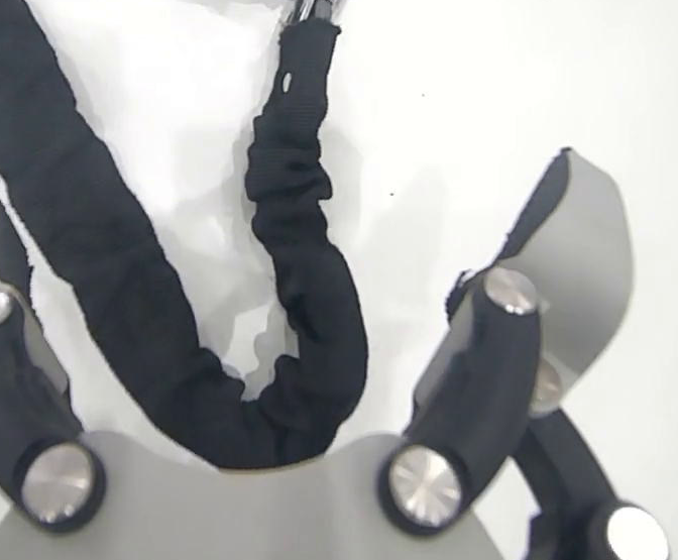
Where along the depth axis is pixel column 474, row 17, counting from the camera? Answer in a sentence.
In camera coordinates, pixel column 474, row 17 has a depth of 20.1 cm.
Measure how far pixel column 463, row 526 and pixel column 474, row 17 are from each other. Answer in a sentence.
The straight-line distance between pixel column 463, row 526 and pixel column 474, row 17 is 20.0 cm.
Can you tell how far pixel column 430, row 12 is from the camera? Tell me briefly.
Pixel column 430, row 12 is at a depth of 19.3 cm.
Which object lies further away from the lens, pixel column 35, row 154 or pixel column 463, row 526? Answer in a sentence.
From the camera's viewpoint, the farther of pixel column 35, row 154 and pixel column 463, row 526 is pixel column 35, row 154.
